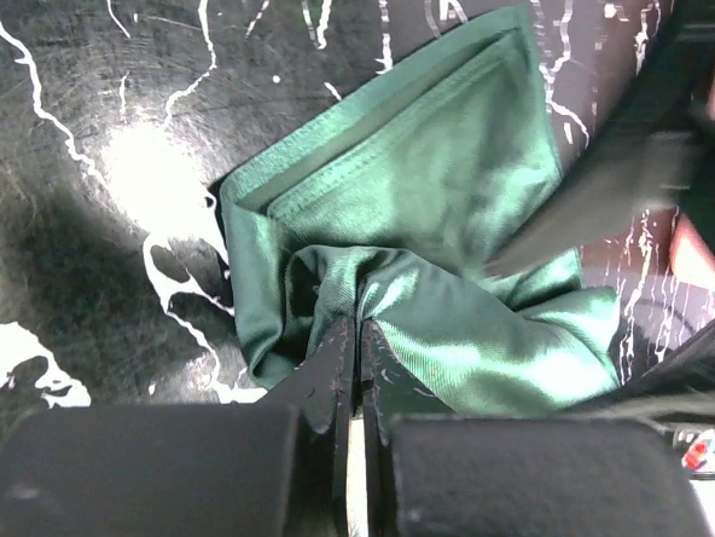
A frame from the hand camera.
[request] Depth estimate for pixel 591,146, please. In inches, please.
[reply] 6.0 in, roughly.
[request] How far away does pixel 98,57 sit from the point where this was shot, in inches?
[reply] 4.5 in from the camera.
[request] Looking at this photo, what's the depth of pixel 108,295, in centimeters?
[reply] About 12.9 cm.
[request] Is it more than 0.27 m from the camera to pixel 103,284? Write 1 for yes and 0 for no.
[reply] 0
